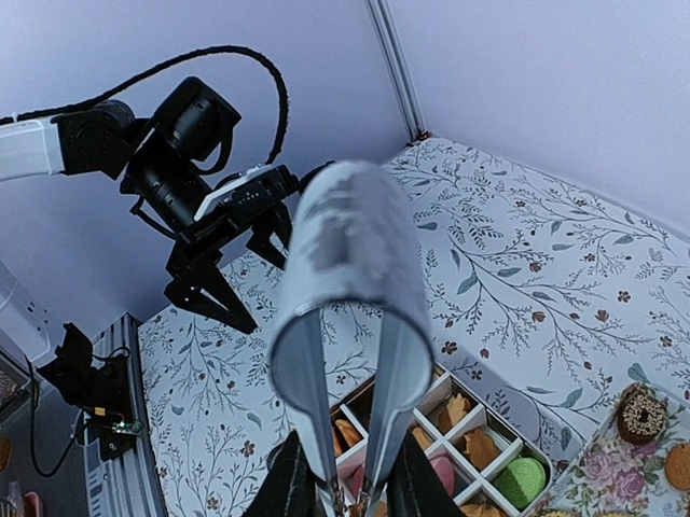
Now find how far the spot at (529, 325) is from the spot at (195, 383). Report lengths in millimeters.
428 mm
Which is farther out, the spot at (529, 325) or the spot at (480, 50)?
the spot at (480, 50)
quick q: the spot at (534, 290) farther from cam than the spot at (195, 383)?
no
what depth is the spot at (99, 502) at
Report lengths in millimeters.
343 mm
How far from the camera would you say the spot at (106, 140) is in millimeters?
265 mm
